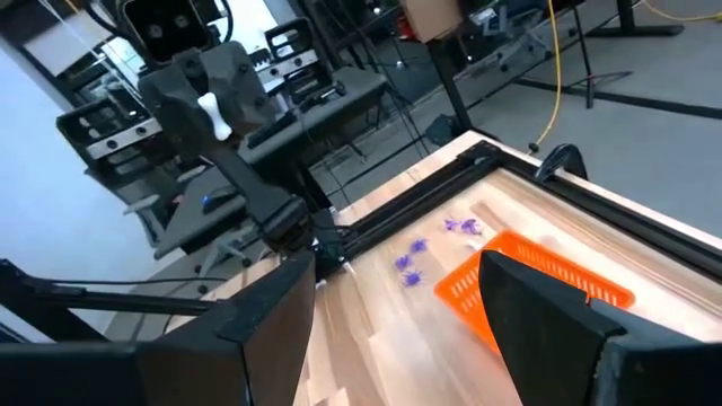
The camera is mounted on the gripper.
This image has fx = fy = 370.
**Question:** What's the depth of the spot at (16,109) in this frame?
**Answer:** About 2.677 m from the camera.

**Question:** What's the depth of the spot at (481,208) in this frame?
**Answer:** About 0.562 m from the camera.

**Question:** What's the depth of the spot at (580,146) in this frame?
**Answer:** About 1.899 m from the camera.

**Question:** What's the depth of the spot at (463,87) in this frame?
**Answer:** About 3.422 m from the camera.

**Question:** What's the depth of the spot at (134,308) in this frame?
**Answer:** About 0.567 m from the camera.

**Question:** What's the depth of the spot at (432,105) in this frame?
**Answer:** About 3.411 m from the camera.

